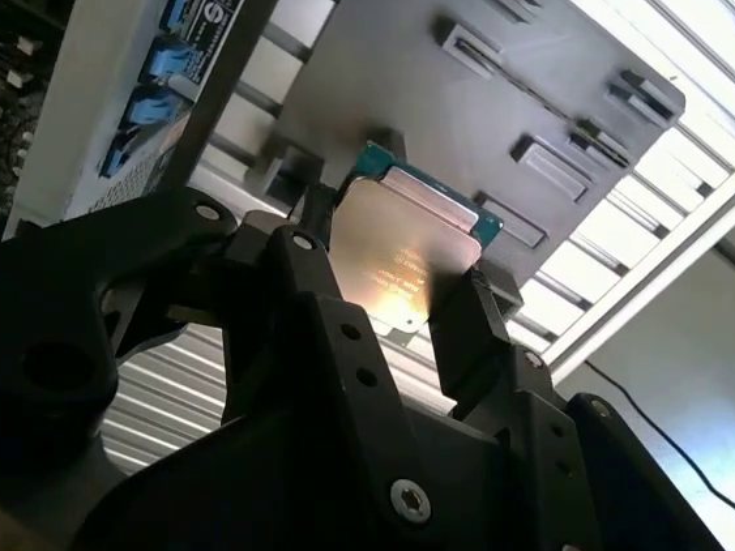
Between the chip located at <404, 251> and the point at <345, 95>, the more distant from the lens is the point at <345, 95>.
The straight-line distance between the point at <721, 358> and the chip located at <404, 251> is one hundred seventy-nine centimetres.
The range from the camera to the point at <379, 435> is seven centimetres.
Seen from the camera, the point at <89, 236> lies at a depth of eight centimetres.
